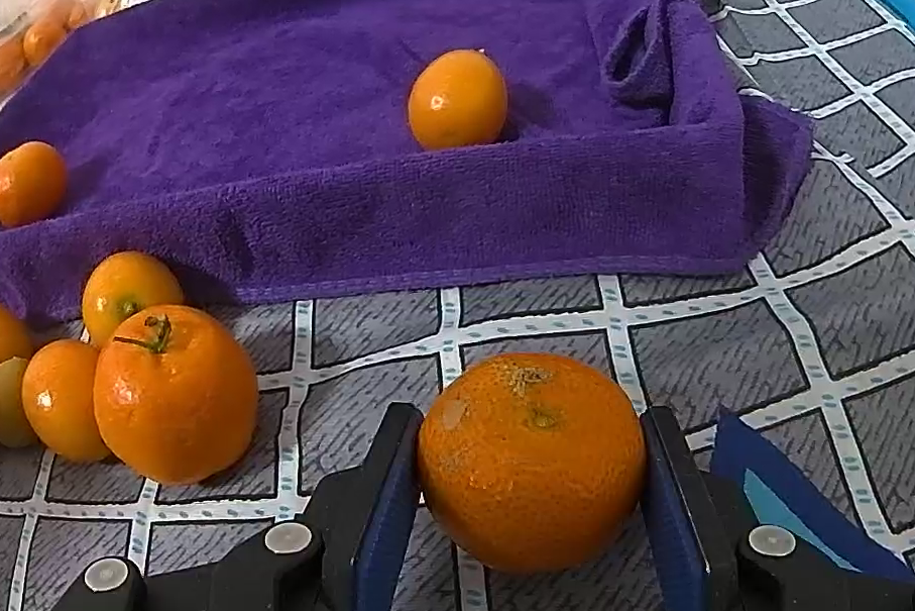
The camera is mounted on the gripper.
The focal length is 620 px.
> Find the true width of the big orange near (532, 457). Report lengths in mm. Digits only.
37
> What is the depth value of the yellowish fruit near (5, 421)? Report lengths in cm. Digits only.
13.0
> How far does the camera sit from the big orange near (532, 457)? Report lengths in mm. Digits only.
93
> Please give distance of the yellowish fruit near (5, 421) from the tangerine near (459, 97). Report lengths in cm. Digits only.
17.3
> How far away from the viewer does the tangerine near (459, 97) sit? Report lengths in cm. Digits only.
18.5
